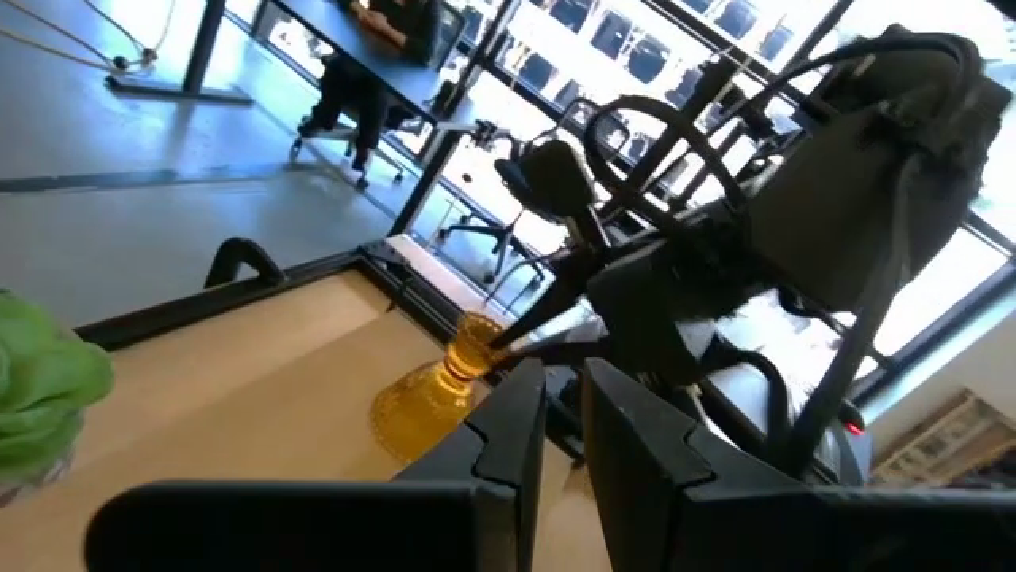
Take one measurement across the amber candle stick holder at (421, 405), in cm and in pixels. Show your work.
True size ≈ 10.5 cm
Edges: (381, 445), (501, 331)
Size in pixels = √((501 − 381)² + (445 − 331)²) = 166 px
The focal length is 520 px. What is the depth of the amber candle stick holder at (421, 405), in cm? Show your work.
Distance = focal length × true size / size in pixels = 520 × 10.5 / 166 = 32.9 cm
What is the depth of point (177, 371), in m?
0.444
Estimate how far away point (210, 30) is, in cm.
251.3
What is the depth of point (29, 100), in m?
1.896
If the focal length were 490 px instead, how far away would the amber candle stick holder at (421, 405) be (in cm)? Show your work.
Distance = focal length × true size / size in pixels = 490 × 10.5 / 166 = 31.0 cm
